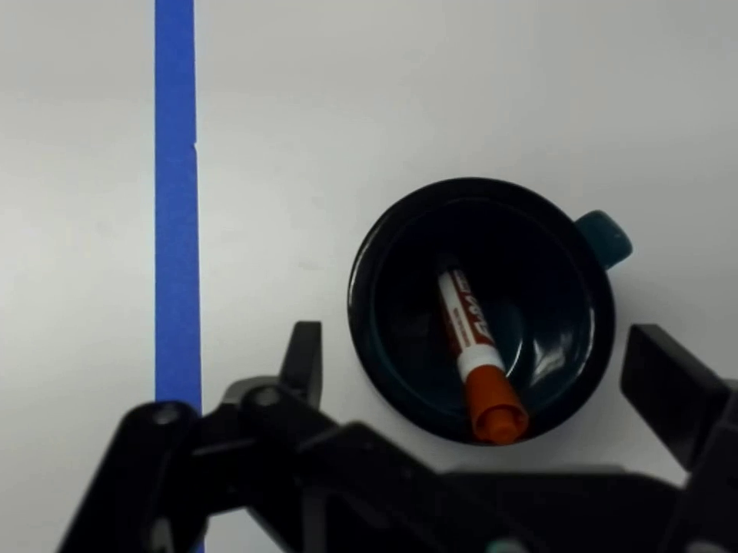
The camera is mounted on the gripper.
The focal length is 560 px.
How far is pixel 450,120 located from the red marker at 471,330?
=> 15.5 centimeters
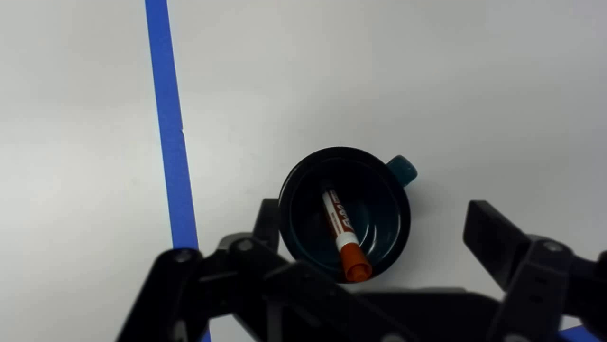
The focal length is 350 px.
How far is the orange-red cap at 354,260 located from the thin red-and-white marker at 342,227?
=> 3.8 centimeters
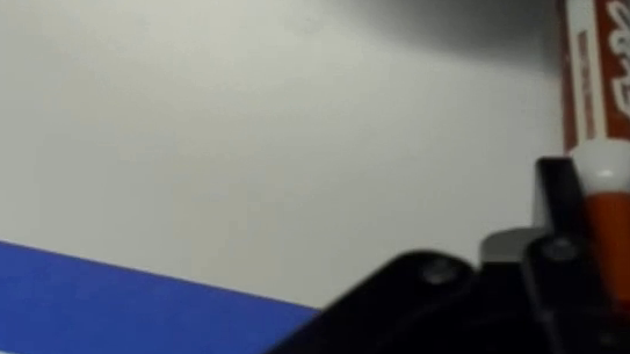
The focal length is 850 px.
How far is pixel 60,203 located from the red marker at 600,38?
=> 13.1 centimeters
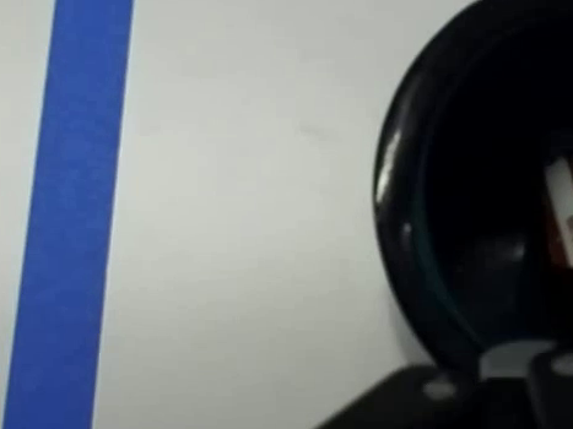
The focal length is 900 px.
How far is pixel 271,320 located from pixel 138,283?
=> 4.0 centimeters
